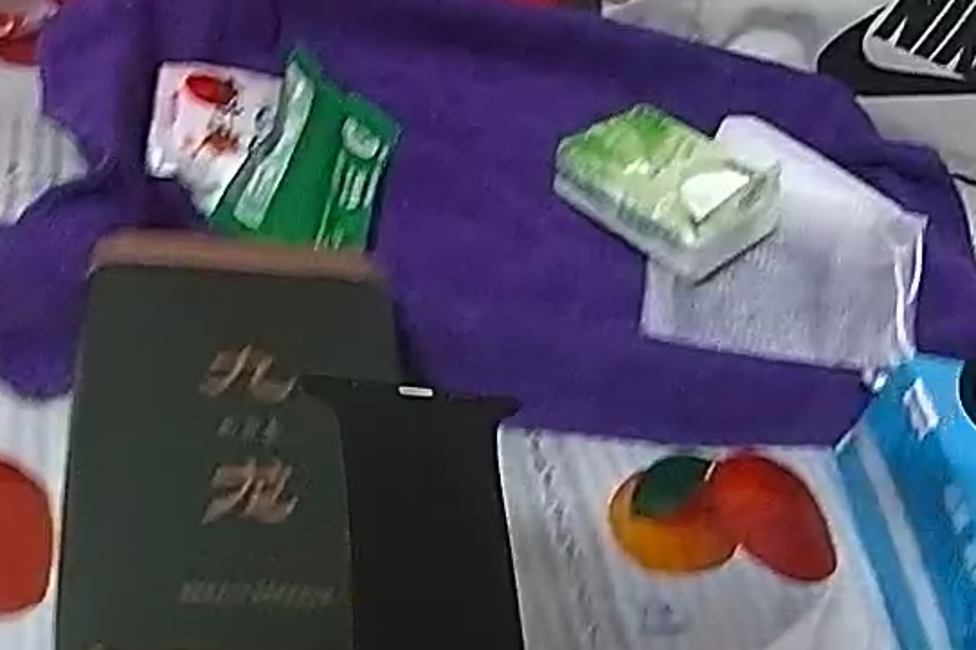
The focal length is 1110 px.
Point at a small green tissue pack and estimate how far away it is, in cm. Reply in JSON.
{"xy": [670, 184], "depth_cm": 39.1}
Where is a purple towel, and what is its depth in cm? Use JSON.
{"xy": [514, 198], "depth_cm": 41.7}
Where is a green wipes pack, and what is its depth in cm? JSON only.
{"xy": [325, 153], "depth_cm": 38.0}
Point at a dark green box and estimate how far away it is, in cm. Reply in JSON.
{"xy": [202, 505], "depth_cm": 22.6}
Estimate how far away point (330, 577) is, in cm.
22.4
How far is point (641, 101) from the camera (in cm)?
48.3
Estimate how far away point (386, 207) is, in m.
0.393
